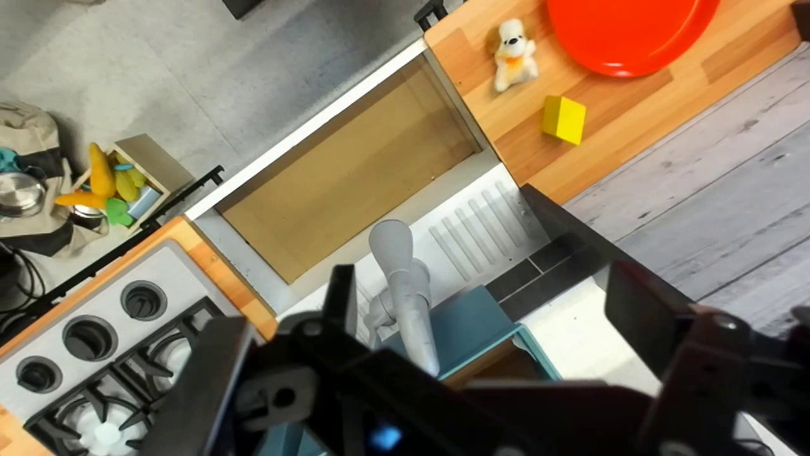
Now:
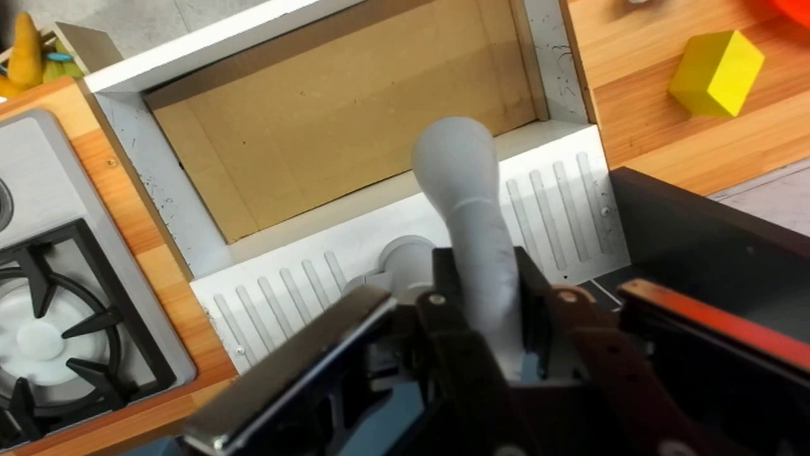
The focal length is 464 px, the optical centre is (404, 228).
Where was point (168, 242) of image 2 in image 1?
[256, 297]
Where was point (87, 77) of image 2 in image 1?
[186, 212]
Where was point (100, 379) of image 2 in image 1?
hidden
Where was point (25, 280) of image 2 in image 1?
[183, 339]
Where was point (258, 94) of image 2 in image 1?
[284, 184]
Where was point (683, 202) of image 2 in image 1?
[550, 210]
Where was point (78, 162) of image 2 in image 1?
[195, 263]
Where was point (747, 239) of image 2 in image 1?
[573, 232]
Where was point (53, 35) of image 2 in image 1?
[115, 152]
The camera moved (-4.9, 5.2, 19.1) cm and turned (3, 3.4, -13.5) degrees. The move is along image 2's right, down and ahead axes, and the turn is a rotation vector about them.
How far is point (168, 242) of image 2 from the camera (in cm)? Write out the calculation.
Match in image 1: (256, 297)
Lens distortion: small
With the camera's turn undone = (256, 297) rotated by (-3, -3.4, 13.5) degrees = (209, 283)
Parallax in x = 209 - 168 = 41 px
Pixels from centre = 209 - 404 = -195 px
Depth = (focal length · move right - pixels from centre · move ahead) / parallax = (464 · (-4.9) - (-195) · 19.1) / 41 = (-2273.6 - (-3724.5)) / 41 = 1450.9 / 41 = 35.4 cm
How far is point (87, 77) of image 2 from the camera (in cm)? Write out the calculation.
Match in image 1: (186, 212)
Lens distortion: small
With the camera's turn undone = (186, 212) rotated by (-3, -3.4, 13.5) degrees = (160, 181)
Parallax in y = 181 - 77 = 104 px
Pixels from centre = 181 - 228 = -47 px
Depth = (focal length · move down - pixels from centre · move ahead) / parallax = (464 · 5.2 - (-47) · 19.1) / 104 = (2412.8 - (-897.7)) / 104 = 3310.5 / 104 = 31.8 cm
